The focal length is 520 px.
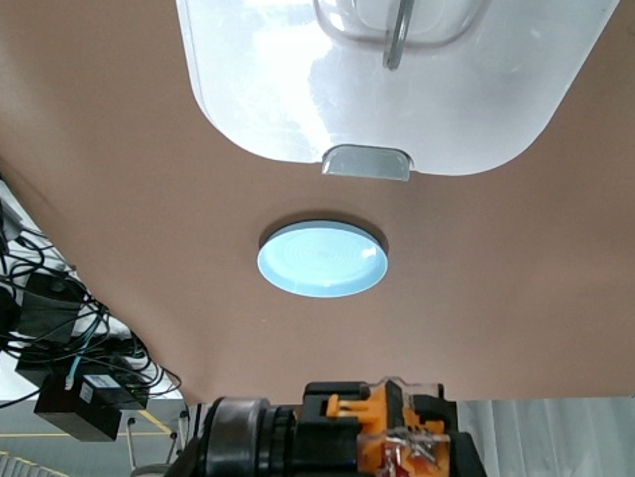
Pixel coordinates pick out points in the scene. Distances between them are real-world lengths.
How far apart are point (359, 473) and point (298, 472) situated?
0.015 metres

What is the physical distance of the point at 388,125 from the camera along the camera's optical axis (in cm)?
34.4

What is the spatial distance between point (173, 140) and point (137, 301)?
39.5 cm

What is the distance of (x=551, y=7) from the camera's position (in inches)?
10.75

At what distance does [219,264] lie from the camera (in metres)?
0.772

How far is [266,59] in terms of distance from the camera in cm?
31.0

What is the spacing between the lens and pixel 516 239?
69.7 cm

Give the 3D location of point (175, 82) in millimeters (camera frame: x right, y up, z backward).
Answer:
(-134, 148, -515)

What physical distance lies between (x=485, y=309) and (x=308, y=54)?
0.672 m

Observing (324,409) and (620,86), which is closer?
(324,409)

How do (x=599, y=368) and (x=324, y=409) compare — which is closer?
(x=324, y=409)

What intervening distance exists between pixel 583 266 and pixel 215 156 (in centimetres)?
55.0

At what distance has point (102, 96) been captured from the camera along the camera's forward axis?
53.2 cm

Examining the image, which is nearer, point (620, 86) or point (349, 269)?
point (620, 86)

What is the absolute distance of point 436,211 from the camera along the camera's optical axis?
0.653 meters

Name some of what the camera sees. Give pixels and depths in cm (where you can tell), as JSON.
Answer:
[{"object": "switch", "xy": [396, 458], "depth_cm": 12.7}, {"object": "box", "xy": [402, 73]}]

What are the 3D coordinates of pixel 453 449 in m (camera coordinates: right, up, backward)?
(0.036, -0.056, -0.134)

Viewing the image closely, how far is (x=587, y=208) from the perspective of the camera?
2.093 feet
